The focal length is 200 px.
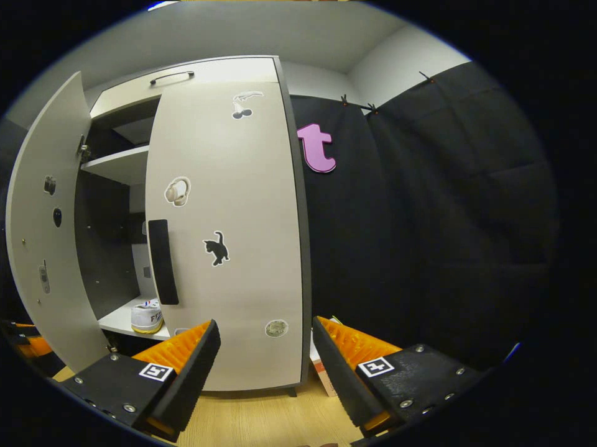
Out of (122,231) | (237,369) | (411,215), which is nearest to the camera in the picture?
(237,369)

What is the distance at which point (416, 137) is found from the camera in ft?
2.67

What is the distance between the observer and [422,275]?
78.7cm

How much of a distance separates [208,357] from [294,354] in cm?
32.8

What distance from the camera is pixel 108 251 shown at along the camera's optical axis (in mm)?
358

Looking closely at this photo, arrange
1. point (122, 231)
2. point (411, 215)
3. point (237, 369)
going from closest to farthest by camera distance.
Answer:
point (237, 369)
point (122, 231)
point (411, 215)

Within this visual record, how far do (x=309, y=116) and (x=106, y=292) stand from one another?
1254 millimetres

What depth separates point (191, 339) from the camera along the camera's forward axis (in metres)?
0.10

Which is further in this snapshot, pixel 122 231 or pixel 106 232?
pixel 122 231

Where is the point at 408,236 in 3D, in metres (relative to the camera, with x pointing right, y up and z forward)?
(0.553, -0.066, 0.872)

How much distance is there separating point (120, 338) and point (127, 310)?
0.372 feet

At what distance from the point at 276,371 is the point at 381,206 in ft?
3.04

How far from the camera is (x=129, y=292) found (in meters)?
0.43

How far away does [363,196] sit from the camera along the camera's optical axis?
952mm

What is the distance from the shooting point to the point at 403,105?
83.6 cm

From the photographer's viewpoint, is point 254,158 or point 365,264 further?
point 365,264

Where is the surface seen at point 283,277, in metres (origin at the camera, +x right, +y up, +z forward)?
(-0.024, -0.107, 0.330)

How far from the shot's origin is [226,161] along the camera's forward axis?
0.31 meters

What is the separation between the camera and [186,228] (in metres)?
0.28

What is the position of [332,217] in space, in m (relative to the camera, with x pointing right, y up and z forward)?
(0.158, 0.031, 0.906)

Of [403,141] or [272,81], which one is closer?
[272,81]

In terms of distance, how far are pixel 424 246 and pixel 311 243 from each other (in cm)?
55.2

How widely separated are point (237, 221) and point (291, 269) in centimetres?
13.1
